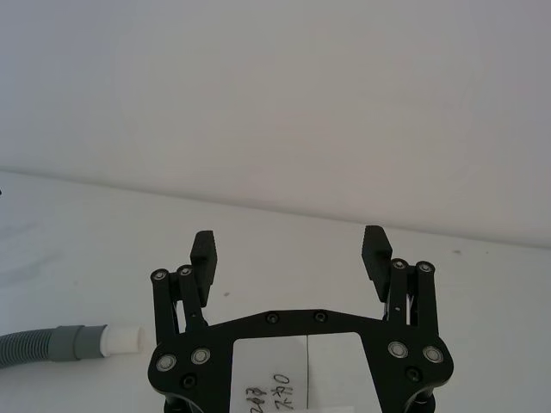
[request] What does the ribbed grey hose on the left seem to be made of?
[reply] It seems to be made of flexible plastic.
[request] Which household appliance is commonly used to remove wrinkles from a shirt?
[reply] An iron
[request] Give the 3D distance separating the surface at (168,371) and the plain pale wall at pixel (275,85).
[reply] 36.7 cm
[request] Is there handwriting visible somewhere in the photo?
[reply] Yes, there is dark handwriting on a pale surface near the bottom.
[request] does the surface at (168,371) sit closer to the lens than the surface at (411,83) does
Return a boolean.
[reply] true
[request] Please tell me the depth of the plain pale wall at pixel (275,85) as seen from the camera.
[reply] 41.0 cm
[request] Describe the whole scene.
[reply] A black two-fingered gripper reaches in from the bottom of the view with its jaws open over a pale surface. A ribbed grey hose with a white end lies at the left, and a plain pale wall fills the background.
